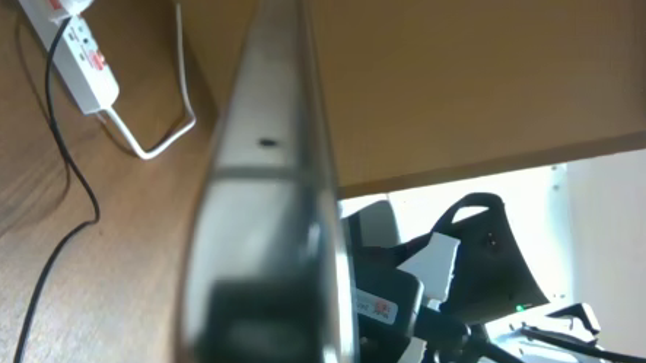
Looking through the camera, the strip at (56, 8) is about 16.8 inches away.
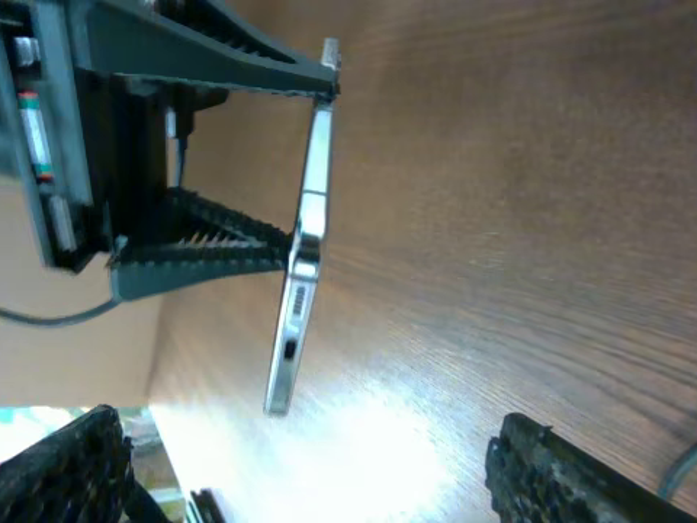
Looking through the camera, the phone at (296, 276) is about 4.7 inches away.
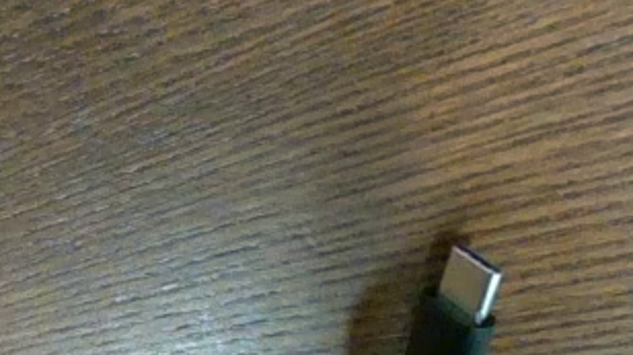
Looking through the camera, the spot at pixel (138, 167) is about 4.2 inches away.
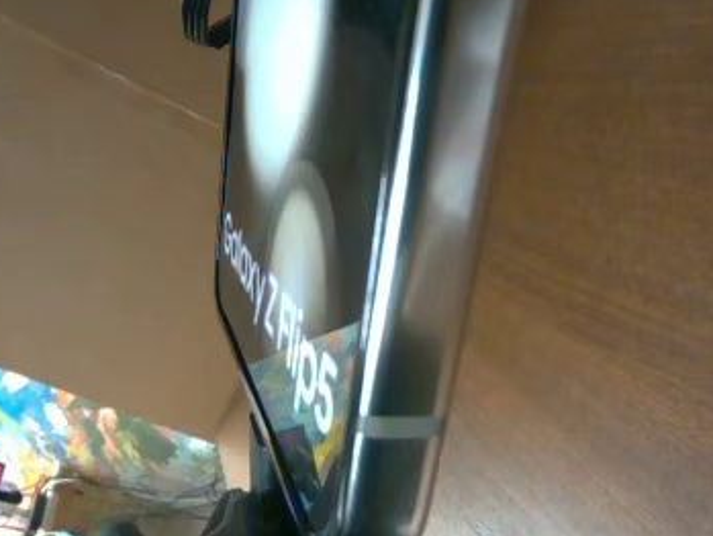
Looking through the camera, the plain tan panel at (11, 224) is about 30.5 inches away.
